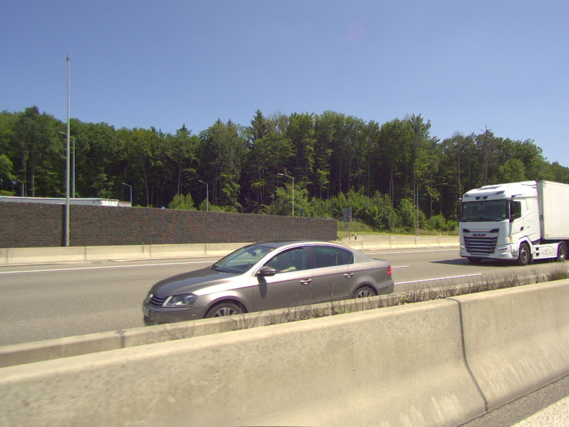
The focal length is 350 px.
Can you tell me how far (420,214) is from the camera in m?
70.2

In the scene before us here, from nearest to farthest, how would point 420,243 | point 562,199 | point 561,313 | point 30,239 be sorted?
1. point 561,313
2. point 562,199
3. point 30,239
4. point 420,243

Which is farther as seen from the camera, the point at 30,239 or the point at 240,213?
the point at 240,213

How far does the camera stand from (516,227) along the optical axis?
674 inches

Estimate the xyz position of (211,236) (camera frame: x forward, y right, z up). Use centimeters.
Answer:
(2823, -590, -182)

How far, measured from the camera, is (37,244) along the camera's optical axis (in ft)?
69.9

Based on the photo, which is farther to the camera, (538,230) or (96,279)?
(538,230)

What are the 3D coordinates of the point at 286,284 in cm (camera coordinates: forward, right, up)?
(582, 2, -113)

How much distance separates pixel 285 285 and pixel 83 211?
849 inches

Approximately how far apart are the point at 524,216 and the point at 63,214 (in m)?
26.2

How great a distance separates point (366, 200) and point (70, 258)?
58294 mm

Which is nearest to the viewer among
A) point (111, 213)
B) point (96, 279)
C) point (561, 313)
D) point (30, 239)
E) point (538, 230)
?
point (561, 313)

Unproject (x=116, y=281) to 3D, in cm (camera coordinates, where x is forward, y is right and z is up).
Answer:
(1100, -538, -209)

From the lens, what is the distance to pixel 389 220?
2605 inches

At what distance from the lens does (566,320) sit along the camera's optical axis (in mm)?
4026

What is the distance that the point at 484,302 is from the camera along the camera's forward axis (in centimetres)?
323

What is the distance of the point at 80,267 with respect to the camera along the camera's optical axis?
15094mm

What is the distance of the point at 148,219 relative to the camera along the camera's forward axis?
24994mm

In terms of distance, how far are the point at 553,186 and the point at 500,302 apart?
783 inches

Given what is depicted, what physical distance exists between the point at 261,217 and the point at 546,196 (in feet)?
67.5

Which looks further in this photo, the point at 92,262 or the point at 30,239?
the point at 30,239

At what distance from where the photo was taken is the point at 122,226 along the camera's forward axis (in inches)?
944

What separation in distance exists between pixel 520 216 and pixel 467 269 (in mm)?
5754
